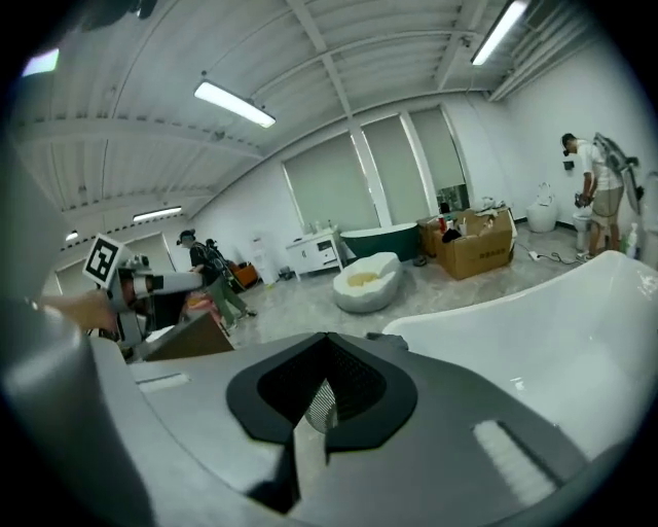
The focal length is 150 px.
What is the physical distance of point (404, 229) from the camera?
2.171 meters

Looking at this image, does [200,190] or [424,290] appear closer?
[424,290]

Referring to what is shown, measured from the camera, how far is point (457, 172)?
2.173 metres

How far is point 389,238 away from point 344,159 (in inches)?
69.83

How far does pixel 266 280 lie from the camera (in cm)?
354.1

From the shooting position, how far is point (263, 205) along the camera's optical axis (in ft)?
10.815

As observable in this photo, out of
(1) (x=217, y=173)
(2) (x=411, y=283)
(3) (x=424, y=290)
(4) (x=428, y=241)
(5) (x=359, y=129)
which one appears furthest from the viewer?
(1) (x=217, y=173)

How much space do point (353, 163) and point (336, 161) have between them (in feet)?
1.058

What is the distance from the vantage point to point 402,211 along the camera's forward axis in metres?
2.699

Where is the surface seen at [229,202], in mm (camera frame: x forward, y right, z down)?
(3489, -2565, -1435)

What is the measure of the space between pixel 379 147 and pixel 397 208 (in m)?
1.180

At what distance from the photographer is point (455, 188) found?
230.0 cm

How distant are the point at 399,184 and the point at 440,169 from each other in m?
0.846

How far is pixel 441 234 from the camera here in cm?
163.8

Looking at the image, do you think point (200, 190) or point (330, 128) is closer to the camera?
point (330, 128)

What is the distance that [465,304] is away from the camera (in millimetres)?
1066

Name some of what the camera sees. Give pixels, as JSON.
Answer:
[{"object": "basket mesh", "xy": [320, 403]}]

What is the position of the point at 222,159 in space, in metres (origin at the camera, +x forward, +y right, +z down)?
(2.380, -2.082, -1.930)
